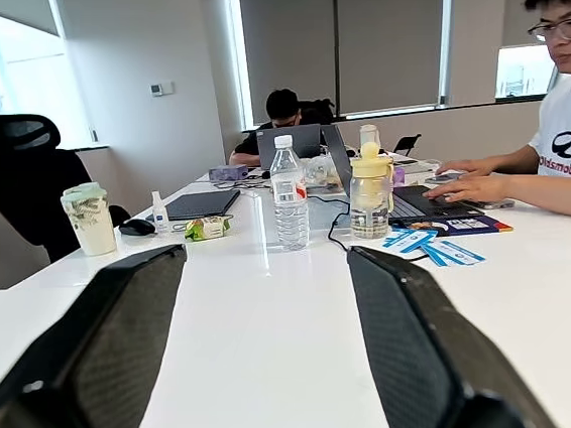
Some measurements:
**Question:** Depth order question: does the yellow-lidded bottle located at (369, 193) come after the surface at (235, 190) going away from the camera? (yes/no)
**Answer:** No

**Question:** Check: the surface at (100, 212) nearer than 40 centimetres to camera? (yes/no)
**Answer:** No

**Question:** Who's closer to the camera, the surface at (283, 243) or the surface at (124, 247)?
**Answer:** surface at (283, 243)

